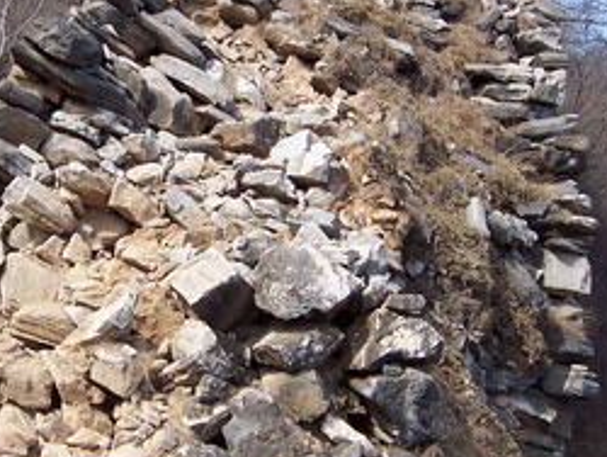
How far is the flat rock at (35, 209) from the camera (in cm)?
608.2
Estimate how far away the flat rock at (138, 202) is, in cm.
560.0
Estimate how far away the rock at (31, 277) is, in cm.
505.0
